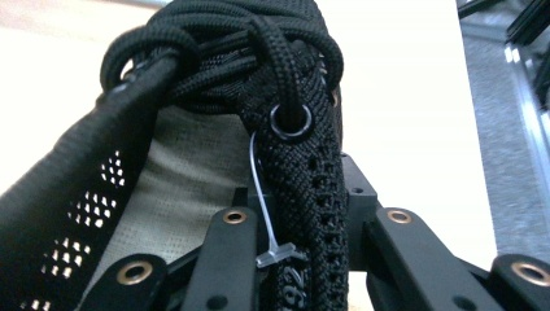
Is pixel (367, 91) or pixel (261, 70) the nearer one?
(a) pixel (261, 70) (b) pixel (367, 91)
(a)
camera to pixel (337, 281) distance pls
(a) 7 cm (b) 2 cm (c) 15 cm (d) 3 cm
(a)
In this picture, how far from the camera is pixel (455, 90)?
(a) 75 cm (b) 19 cm (c) 37 cm
(b)
Which one is more in the foreground, pixel (219, 188) or pixel (64, 35)?
(a) pixel (64, 35) (b) pixel (219, 188)
(b)
Work out how far pixel (160, 220) is from pixel (64, 35).
(a) 33 cm (b) 128 cm (c) 65 cm (d) 17 cm
(d)
